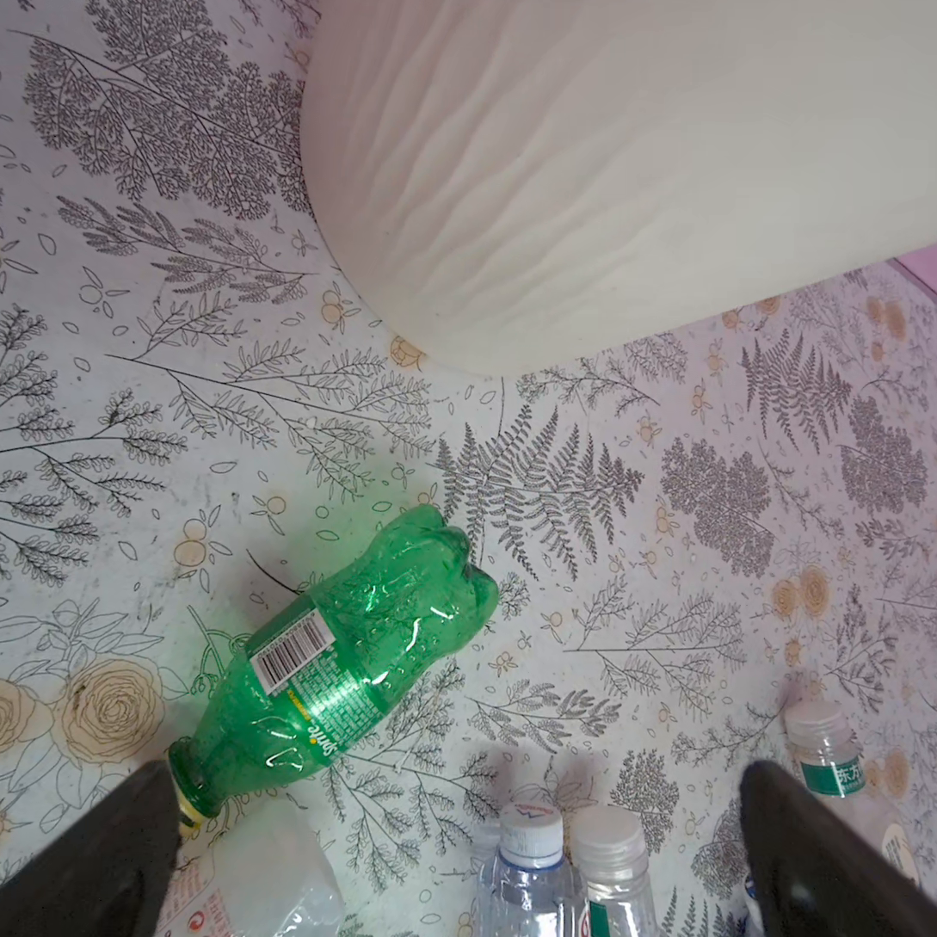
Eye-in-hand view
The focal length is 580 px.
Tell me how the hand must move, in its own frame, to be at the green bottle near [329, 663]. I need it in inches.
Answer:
Left: 2.0 in, down: 3.1 in, forward: 4.3 in.
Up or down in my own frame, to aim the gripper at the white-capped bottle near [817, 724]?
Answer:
Down.
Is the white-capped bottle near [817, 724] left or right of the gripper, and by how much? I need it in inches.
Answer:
Right: 10.1 in.
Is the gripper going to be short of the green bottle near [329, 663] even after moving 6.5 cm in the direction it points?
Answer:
Yes.
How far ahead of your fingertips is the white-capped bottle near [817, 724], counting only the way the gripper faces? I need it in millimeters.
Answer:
~227 mm.
